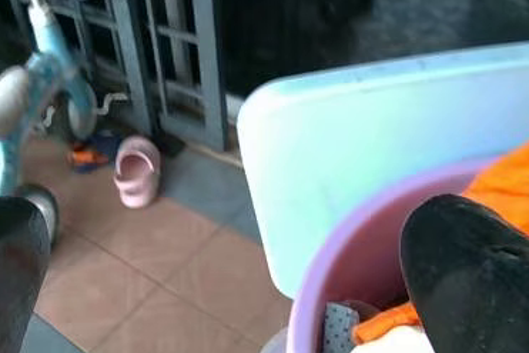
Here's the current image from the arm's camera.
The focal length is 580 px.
Drag the pink slipper horizontally toward the nearest side edge of the frame. Which of its sides is at the back, left or right?
Answer:
Right.
To slide the pink slipper away from the centre of the photo, which side of it should I push, left or right?
Answer:
Right.
